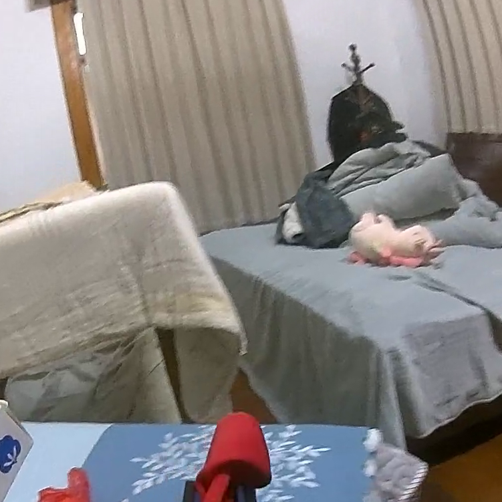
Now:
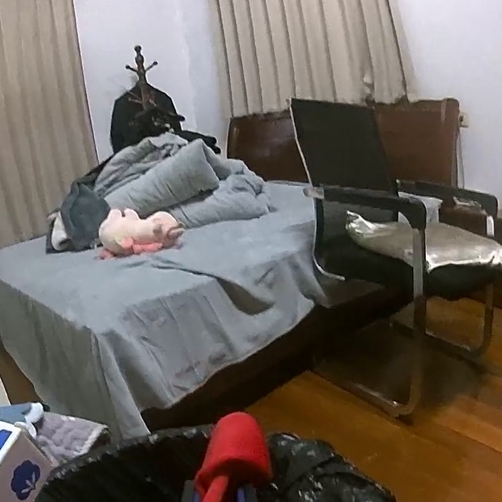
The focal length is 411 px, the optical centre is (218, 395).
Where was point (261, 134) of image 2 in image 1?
[475, 154]
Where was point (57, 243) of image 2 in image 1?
[290, 235]
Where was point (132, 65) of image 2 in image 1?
[348, 63]
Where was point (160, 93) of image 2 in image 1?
[376, 97]
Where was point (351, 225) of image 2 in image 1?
out of view
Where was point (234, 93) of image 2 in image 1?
[450, 107]
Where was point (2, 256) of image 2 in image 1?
[222, 237]
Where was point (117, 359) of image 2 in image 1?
[394, 380]
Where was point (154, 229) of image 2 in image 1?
[415, 244]
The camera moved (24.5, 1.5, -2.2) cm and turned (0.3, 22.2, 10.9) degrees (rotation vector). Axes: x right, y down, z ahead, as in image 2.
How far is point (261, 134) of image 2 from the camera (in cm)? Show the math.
Match in image 1: (475, 154)
Lens distortion: too large to triangulate
Depth ≈ 252.5 cm
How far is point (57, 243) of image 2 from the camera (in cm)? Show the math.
Match in image 1: (290, 235)
Lens distortion: too large to triangulate
Depth ≈ 161.6 cm
